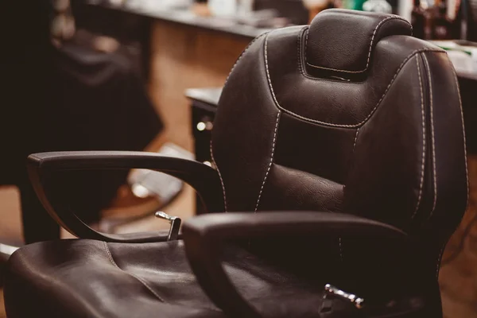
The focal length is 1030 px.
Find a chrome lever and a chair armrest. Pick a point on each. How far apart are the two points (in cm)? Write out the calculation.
Chrome lever: pixel (344, 296), depth: about 181.2 cm
Chair armrest: pixel (116, 160), depth: about 208.5 cm
Offset in the image plane: about 49.7 cm
Depth offset = 208.5 - 181.2 = 27.3 cm
Distance = sqrt(offset in the image plane^2 + depth offset^2) = sqrt(49.7^2 + 27.3^2) = 56.7 cm
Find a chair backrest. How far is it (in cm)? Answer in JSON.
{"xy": [344, 124], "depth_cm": 202.3}
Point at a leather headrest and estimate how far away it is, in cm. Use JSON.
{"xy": [349, 38], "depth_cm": 201.9}
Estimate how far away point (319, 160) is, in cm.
207.2
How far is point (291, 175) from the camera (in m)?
2.119
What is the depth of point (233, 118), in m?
2.216
